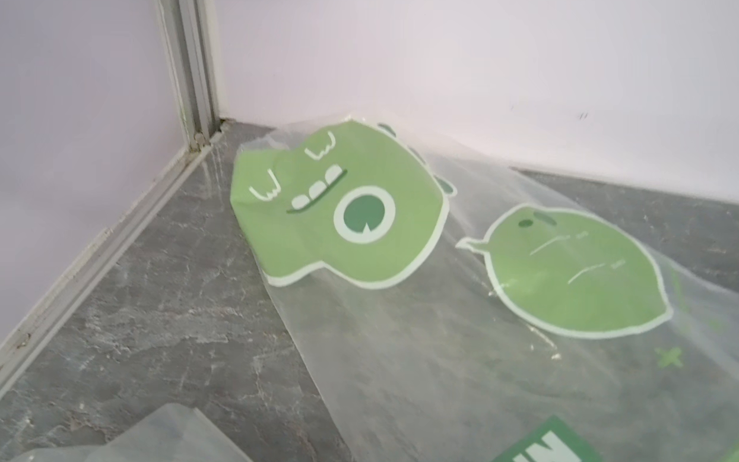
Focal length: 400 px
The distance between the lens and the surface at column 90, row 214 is 33.8 cm.
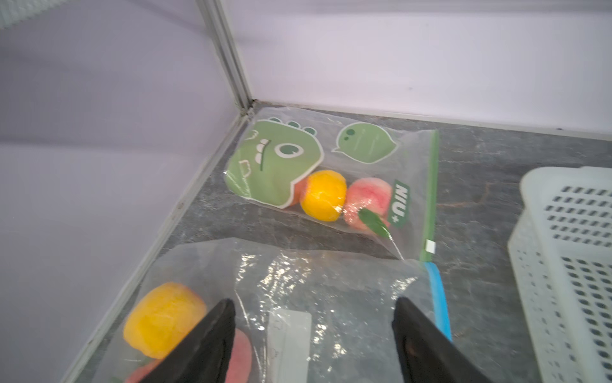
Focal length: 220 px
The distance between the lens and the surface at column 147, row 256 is 35.3 cm.
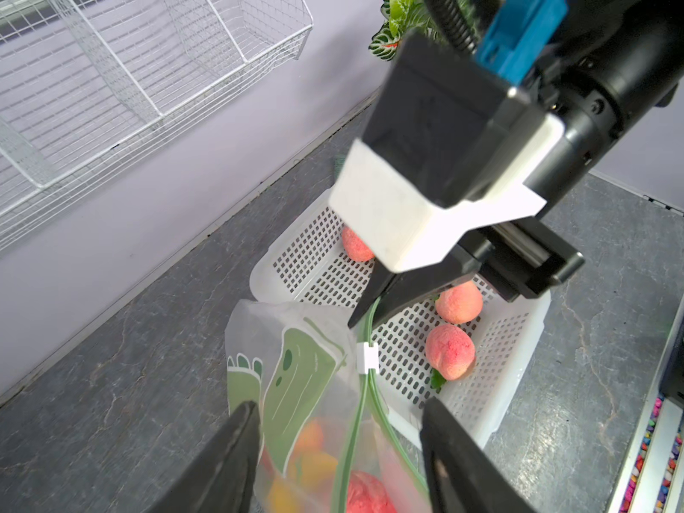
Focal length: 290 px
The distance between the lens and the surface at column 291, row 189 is 63.0 cm.
